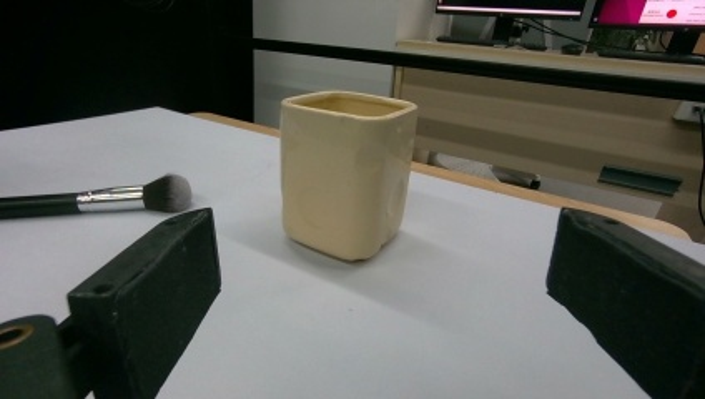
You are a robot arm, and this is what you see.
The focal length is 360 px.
- the cup or the brush nearer to camera
= cup
- For a 40 mm opening, is the cup narrow enough?
= No.
